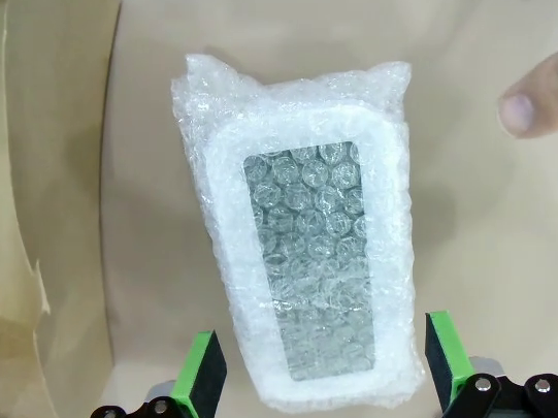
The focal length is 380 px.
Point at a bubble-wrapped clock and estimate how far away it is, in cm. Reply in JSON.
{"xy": [300, 163], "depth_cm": 12.9}
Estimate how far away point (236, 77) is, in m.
0.127
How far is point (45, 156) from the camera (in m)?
0.117
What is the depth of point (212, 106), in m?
0.119
